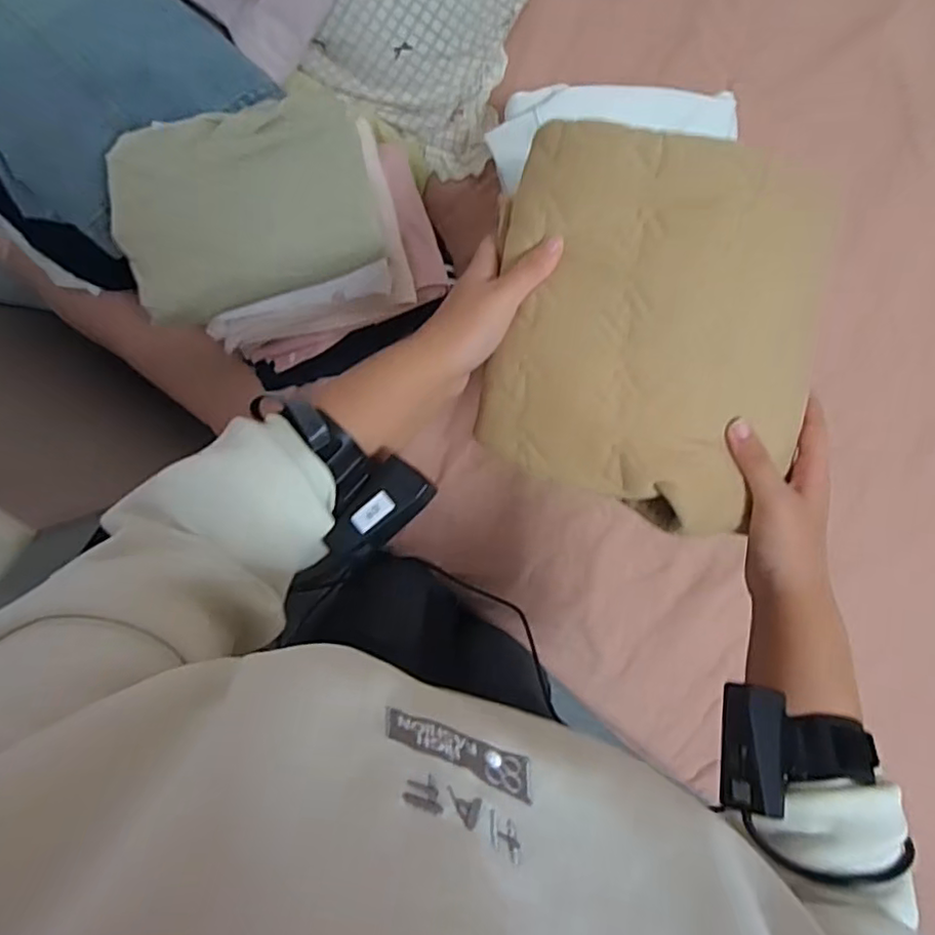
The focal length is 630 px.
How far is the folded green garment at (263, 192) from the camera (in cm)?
59.0
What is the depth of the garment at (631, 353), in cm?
41.6
